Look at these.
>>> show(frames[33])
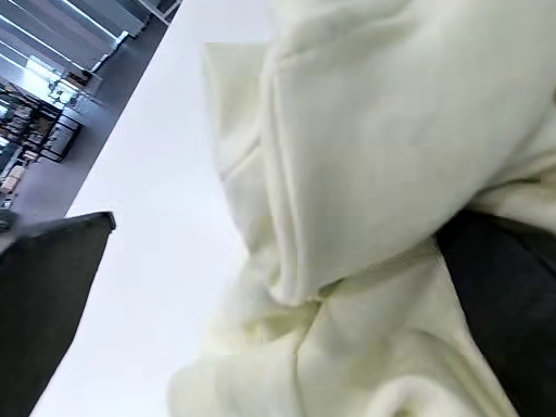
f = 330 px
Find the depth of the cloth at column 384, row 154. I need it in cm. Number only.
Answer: 6.3
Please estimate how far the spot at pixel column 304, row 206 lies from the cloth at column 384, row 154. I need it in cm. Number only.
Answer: 1.9
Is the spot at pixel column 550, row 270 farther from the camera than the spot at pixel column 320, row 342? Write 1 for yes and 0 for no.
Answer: 0
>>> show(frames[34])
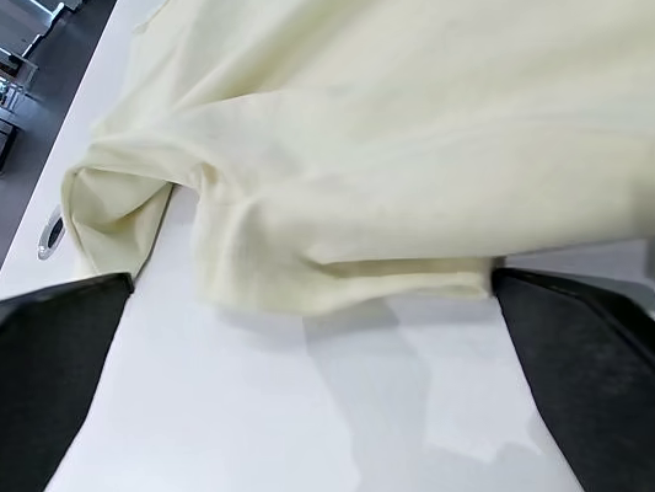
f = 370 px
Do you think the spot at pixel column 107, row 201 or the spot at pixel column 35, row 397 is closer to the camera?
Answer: spot at pixel column 35, row 397
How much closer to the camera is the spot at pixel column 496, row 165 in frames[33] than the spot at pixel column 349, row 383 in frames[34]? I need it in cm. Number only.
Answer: 6.7
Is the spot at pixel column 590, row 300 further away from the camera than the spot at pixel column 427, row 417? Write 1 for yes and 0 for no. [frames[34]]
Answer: 0
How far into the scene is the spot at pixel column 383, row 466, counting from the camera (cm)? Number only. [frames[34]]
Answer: 11.3
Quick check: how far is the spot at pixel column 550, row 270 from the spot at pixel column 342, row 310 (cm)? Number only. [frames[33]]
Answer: 4.3
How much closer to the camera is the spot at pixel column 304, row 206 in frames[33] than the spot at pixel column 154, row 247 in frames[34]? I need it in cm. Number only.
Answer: 20.4
